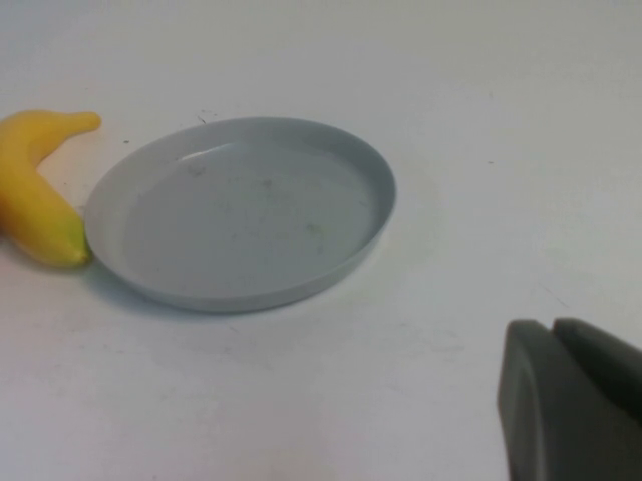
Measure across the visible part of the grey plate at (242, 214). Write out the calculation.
Real size ~ 19.3 cm
Opposite edges: (90, 243), (395, 186)
Size in pixels = sqrt((395 - 90)**2 + (243 - 186)**2) = 310 px
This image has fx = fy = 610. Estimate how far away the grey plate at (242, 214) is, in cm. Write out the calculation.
Distance = focal length * real size / size in pixels = 610 * 19.3 / 310 = 38.0 cm
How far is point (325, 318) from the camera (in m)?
0.329
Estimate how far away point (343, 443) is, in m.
0.271
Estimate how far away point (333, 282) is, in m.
0.343
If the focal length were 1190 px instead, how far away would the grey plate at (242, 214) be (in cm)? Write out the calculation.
Distance = focal length * real size / size in pixels = 1190 * 19.3 / 310 = 74.1 cm
